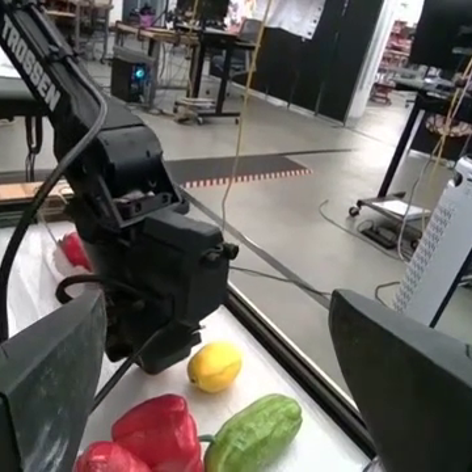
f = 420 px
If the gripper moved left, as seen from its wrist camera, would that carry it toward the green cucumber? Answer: No
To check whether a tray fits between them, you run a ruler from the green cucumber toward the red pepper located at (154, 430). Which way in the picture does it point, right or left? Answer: Left
